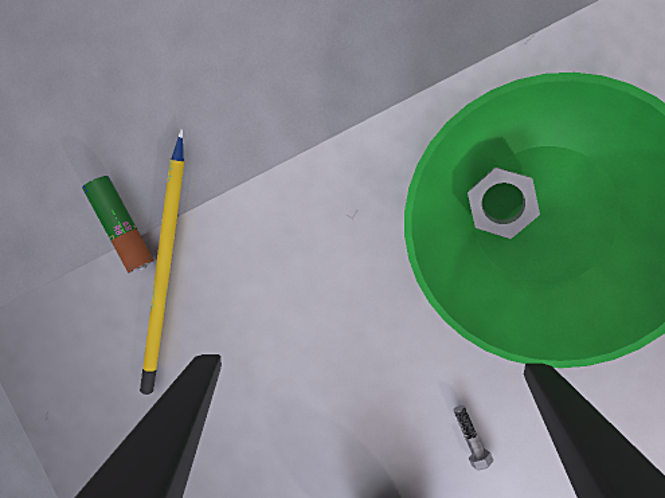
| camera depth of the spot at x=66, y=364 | 32.3 centimetres |
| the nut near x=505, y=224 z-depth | 22.6 centimetres |
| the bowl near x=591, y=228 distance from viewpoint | 23.3 centimetres |
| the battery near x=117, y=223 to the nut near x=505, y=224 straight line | 18.7 centimetres |
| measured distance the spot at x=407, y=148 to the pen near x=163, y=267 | 13.8 centimetres |
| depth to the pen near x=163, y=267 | 28.7 centimetres |
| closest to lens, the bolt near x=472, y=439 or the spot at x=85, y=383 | The bolt near x=472, y=439 |
